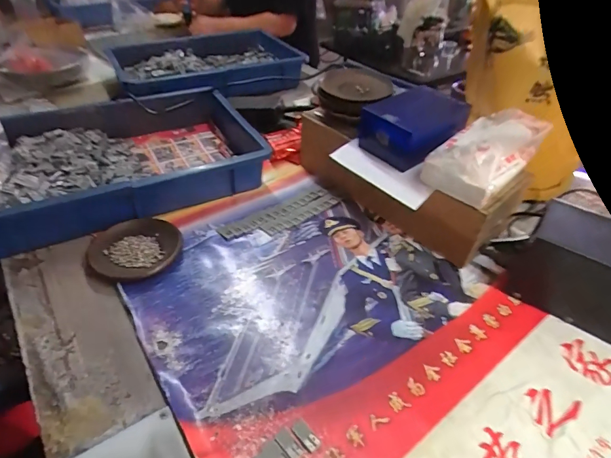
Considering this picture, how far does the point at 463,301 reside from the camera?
46.8 centimetres

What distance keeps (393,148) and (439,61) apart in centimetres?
138.1

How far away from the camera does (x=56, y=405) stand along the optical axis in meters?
0.353

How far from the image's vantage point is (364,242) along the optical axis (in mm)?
544

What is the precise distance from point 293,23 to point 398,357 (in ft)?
3.648

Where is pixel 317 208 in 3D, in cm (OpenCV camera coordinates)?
(1.9, -3.3, 59.7)

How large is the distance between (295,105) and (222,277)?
17.96 inches

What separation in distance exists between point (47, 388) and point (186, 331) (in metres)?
0.137

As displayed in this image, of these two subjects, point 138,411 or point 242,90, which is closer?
point 138,411

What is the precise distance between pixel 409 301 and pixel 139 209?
385mm

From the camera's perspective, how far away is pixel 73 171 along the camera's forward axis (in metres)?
0.583

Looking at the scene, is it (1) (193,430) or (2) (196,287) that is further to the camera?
(2) (196,287)

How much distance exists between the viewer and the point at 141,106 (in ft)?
2.284

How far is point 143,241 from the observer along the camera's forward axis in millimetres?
506

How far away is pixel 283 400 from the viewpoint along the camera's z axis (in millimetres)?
364

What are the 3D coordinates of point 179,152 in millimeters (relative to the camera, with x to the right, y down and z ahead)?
(-242, -148, 713)

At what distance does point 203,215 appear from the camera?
1.891ft

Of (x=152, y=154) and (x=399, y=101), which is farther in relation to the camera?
(x=152, y=154)

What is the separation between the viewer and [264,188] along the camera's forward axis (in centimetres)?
63.4

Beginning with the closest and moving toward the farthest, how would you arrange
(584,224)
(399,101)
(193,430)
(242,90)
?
(193,430), (584,224), (399,101), (242,90)

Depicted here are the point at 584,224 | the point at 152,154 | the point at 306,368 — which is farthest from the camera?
the point at 152,154

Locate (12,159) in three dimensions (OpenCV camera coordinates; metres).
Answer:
(-0.465, -0.110, 0.588)

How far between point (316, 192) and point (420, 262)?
8.15 inches
